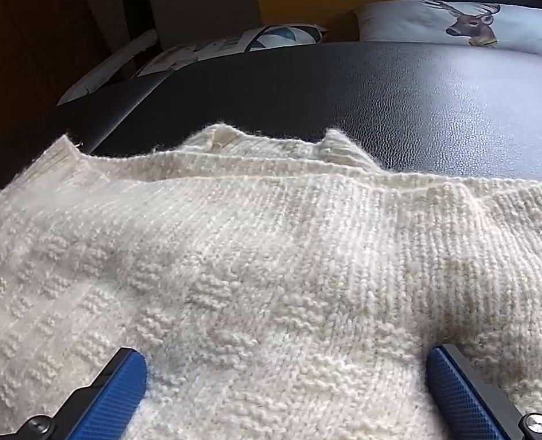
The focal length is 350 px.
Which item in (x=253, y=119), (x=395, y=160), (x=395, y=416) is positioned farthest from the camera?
(x=253, y=119)

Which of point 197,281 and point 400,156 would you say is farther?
point 400,156

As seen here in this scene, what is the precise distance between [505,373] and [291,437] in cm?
7.2

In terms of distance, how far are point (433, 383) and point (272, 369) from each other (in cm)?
5.2

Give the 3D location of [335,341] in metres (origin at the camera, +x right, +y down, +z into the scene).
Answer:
(0.021, 0.040, 0.110)

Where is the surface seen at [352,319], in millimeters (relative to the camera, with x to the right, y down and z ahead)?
(28, 34, 114)

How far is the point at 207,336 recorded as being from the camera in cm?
11.8

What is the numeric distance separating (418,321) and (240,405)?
0.216 ft

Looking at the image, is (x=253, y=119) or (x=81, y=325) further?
(x=253, y=119)

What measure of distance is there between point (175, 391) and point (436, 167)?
7.74 inches

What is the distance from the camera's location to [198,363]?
112 mm

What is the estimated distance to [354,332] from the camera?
11.1cm

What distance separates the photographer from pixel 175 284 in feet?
0.442

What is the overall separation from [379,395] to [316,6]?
37.13 inches

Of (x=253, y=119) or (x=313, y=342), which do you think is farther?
(x=253, y=119)

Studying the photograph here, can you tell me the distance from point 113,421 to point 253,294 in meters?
0.066

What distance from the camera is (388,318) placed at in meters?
0.112

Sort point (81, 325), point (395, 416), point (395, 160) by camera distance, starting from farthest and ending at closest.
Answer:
point (395, 160), point (81, 325), point (395, 416)

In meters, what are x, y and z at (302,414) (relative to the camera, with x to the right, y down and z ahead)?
(0.009, 0.058, 0.093)

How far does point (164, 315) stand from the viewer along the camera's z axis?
0.127 m

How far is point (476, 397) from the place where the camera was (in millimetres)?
73

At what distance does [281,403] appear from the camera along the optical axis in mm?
97

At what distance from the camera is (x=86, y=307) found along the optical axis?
0.440 ft
